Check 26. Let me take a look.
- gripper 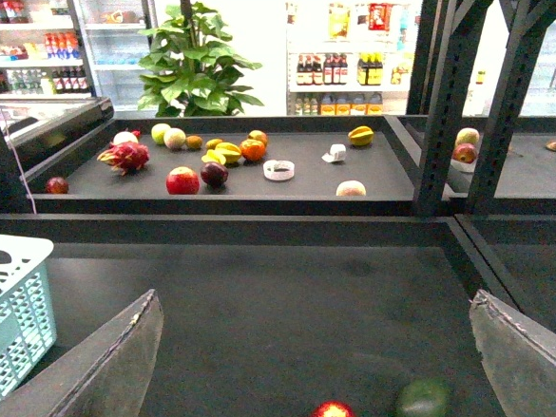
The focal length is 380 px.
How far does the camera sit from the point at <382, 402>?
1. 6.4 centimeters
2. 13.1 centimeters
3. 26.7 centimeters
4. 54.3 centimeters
4
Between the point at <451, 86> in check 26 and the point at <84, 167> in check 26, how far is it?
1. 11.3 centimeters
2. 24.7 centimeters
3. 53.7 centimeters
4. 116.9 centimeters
4
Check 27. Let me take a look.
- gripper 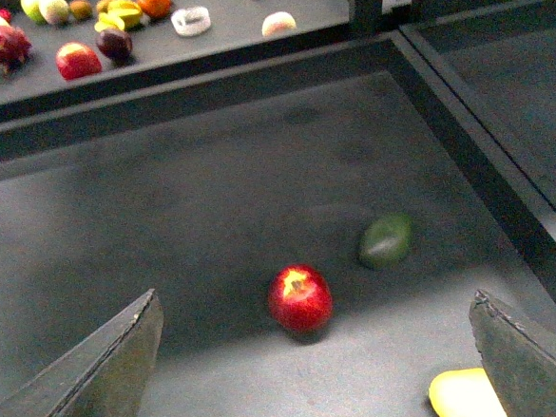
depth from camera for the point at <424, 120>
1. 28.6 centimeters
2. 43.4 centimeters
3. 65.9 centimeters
3
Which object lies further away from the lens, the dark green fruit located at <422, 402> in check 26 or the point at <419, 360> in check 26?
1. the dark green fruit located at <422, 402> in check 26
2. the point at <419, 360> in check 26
2
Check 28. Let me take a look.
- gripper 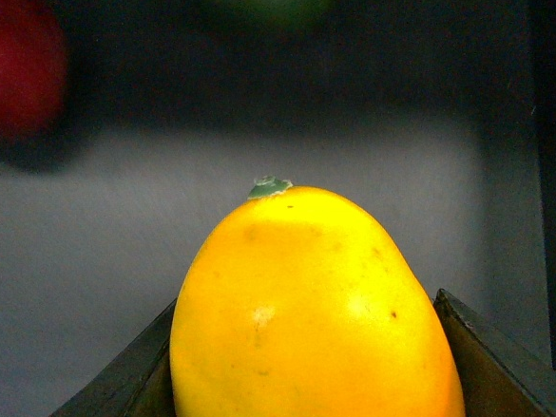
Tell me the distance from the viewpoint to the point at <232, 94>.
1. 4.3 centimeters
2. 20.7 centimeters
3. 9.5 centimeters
2
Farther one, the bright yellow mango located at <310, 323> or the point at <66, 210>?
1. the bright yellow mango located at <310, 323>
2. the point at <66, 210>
2
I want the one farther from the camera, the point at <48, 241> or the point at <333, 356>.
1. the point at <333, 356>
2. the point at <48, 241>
2
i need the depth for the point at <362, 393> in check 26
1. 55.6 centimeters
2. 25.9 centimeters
1
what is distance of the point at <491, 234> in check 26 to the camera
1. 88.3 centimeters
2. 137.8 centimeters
1
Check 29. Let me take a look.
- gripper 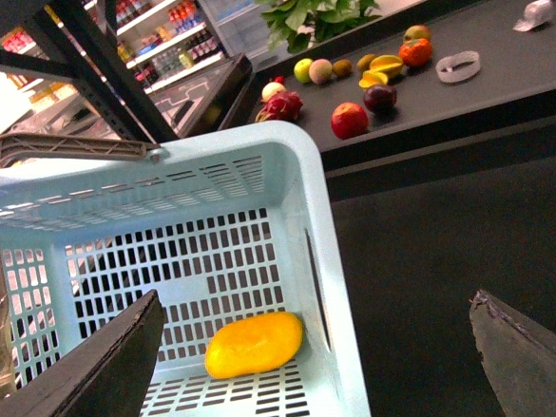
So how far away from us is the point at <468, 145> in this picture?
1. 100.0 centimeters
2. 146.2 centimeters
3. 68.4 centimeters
3
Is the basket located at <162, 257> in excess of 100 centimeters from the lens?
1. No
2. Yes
1
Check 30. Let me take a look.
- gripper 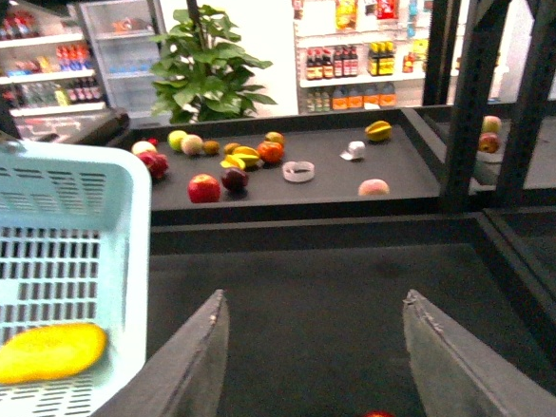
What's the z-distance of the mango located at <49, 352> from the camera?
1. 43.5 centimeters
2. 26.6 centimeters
1
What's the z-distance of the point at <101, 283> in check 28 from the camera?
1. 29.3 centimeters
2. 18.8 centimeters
2
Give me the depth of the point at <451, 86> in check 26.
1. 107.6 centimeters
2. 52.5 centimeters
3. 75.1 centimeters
3
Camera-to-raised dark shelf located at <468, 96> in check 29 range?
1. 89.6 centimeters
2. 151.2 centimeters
1
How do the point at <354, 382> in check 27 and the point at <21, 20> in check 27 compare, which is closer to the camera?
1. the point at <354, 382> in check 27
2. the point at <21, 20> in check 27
1
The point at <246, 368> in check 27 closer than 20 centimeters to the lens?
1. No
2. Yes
1
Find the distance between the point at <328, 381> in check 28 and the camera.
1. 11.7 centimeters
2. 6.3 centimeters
2
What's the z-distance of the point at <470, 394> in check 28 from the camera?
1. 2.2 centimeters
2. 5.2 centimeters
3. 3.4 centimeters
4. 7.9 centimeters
4
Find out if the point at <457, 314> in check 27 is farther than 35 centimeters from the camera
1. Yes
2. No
1
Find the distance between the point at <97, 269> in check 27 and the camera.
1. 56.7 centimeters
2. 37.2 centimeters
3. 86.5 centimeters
1
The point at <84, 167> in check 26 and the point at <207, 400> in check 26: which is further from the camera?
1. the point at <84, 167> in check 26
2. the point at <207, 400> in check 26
1
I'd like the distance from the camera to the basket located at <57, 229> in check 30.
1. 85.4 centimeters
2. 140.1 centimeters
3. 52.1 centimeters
3
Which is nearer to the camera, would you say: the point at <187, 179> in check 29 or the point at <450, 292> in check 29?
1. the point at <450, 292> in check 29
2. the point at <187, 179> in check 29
2
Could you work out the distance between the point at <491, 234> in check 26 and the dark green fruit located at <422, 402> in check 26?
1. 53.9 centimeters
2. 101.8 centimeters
1
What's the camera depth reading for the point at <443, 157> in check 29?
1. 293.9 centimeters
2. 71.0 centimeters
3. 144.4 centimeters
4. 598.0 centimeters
2
